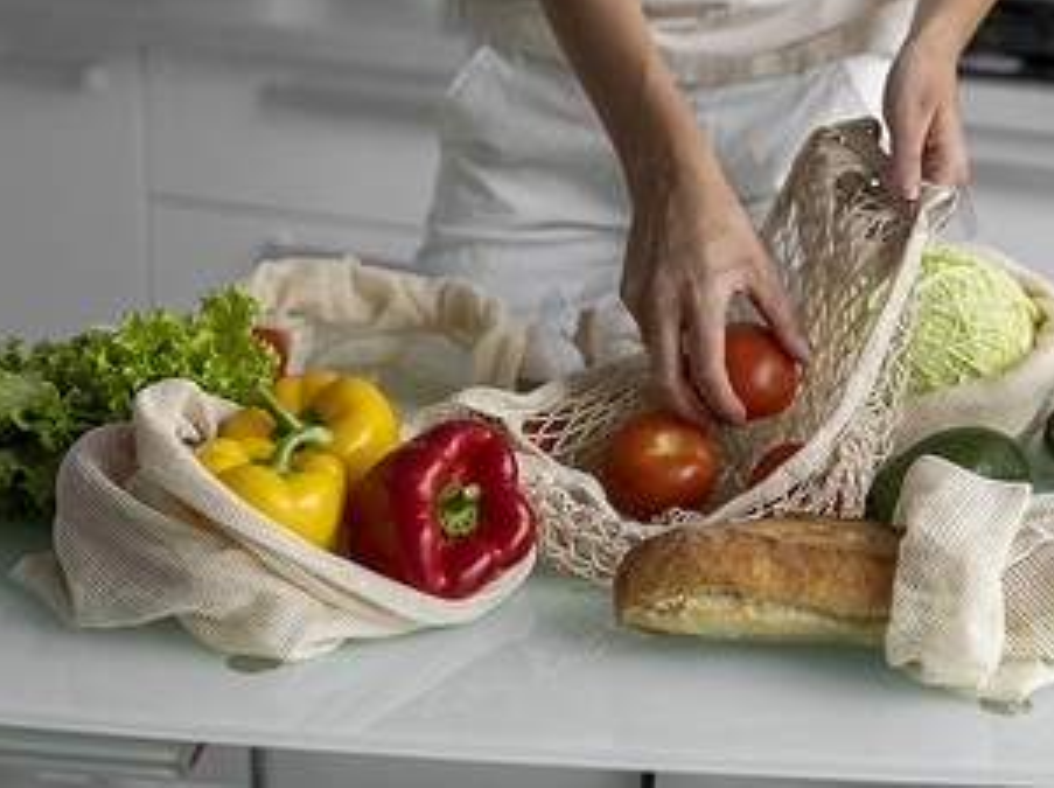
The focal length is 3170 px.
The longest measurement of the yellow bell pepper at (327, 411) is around 8 centimetres.
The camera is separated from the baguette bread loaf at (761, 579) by 146 centimetres.
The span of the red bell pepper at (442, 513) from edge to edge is 9 centimetres.
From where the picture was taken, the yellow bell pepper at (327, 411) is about 156 centimetres away.
